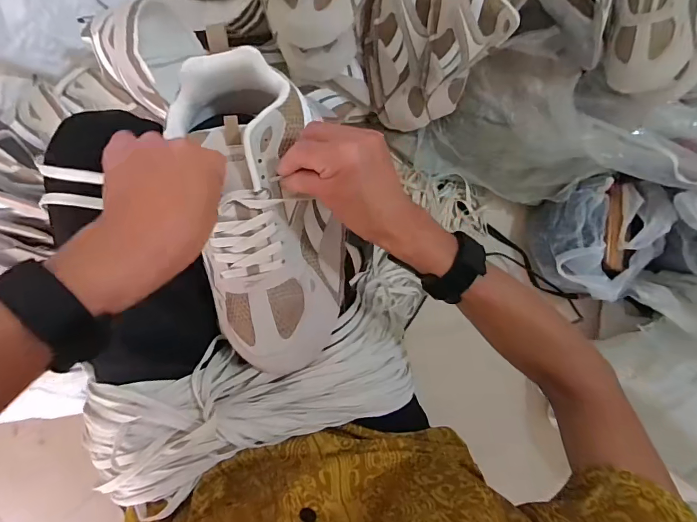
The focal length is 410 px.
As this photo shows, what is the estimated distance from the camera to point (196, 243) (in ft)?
0.83

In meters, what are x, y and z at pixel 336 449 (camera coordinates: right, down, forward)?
(-0.011, 0.171, 0.371)

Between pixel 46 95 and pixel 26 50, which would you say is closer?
pixel 46 95

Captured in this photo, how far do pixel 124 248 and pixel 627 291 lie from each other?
2.729 ft

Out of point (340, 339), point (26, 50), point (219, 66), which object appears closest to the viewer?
point (219, 66)

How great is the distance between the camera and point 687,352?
2.175 ft

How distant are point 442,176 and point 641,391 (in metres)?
0.52

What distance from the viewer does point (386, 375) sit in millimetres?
396

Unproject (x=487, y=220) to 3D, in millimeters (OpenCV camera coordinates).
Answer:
(277, -81, 812)

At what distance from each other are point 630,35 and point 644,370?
535mm

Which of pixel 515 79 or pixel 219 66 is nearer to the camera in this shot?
pixel 219 66

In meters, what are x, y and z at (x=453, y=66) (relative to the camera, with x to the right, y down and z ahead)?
(0.151, -0.279, 0.584)

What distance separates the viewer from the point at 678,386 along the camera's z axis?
680 mm

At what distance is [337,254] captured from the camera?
0.38 metres

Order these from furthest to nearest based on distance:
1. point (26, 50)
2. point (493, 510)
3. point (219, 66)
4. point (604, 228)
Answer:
point (604, 228) → point (26, 50) → point (219, 66) → point (493, 510)

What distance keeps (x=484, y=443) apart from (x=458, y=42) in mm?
601

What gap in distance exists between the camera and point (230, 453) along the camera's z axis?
36.5 centimetres

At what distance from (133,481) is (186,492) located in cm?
4.4

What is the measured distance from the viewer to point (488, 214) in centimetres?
80.9

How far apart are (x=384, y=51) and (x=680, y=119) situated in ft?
1.58

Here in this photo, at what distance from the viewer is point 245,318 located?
344 millimetres

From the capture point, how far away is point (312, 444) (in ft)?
1.22

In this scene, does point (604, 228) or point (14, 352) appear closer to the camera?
point (14, 352)
